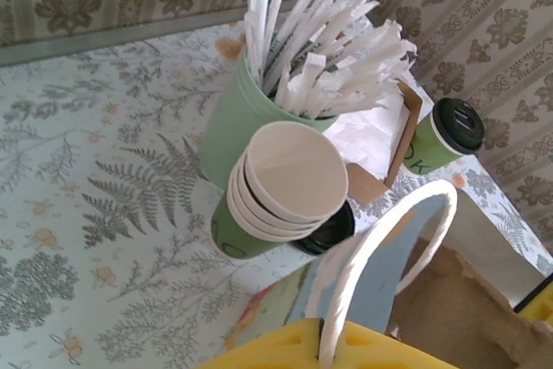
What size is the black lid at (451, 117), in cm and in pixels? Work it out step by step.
Physical span ≈ 8.5 cm
Endpoints: (436, 102), (480, 146)
Span in pixels = sqrt((480 - 436)^2 + (146 - 102)^2) = 62 px
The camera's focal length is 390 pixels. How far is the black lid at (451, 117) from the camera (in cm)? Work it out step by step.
Depth = focal length * physical span / span in pixels = 390 * 8.5 / 62 = 53.5 cm
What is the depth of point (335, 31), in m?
0.341
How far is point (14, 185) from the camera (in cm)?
34.4
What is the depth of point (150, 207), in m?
0.397
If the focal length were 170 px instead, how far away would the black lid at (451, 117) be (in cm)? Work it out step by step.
Depth = focal length * physical span / span in pixels = 170 * 8.5 / 62 = 23.3 cm
